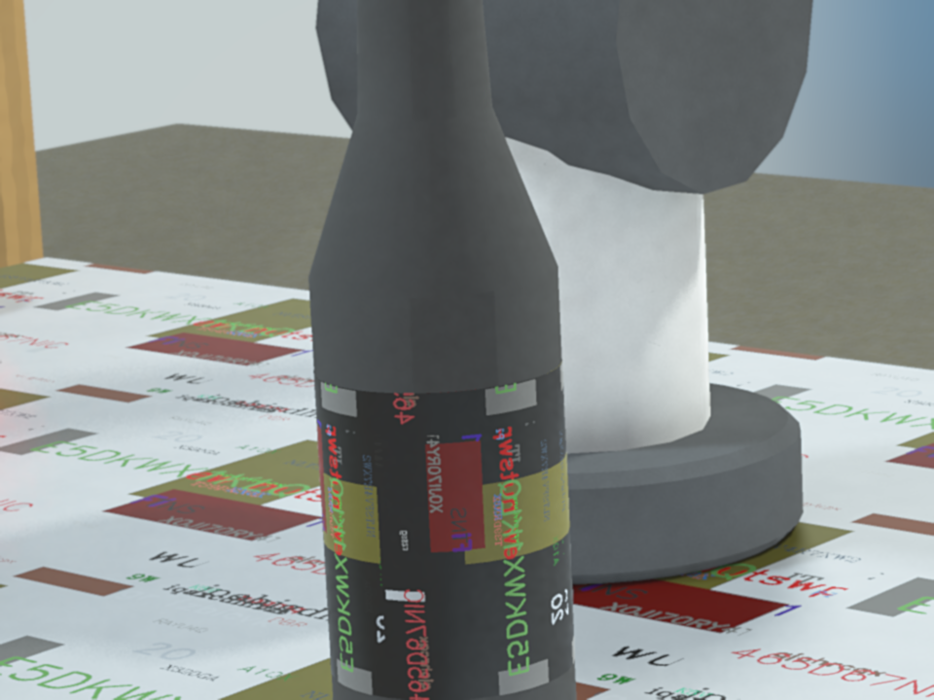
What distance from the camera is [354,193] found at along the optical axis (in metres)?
0.79

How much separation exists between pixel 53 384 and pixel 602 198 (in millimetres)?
379

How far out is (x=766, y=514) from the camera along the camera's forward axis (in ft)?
3.44

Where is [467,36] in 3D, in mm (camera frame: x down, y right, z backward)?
(-73, 0, -783)

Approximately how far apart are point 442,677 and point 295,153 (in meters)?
6.38

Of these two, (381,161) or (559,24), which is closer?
(381,161)

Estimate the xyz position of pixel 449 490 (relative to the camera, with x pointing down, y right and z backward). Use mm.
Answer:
(33, -4, -786)

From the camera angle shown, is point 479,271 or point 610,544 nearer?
point 479,271

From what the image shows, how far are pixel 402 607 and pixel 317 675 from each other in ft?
0.54

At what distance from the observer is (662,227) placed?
104.2 cm

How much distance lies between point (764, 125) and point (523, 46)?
0.297ft

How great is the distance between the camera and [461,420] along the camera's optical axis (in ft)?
2.57

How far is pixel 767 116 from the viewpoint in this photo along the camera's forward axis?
105.1 cm

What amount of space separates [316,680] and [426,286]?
206 millimetres

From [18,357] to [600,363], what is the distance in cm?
42.2

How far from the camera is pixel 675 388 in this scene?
1056 millimetres

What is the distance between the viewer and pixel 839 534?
107.2cm

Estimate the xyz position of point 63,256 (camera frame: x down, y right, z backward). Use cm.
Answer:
(-17.0, -72.9, -607.5)

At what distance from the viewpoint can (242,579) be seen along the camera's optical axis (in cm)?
105.3

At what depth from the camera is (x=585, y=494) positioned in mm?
1020

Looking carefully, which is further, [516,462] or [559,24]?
[559,24]
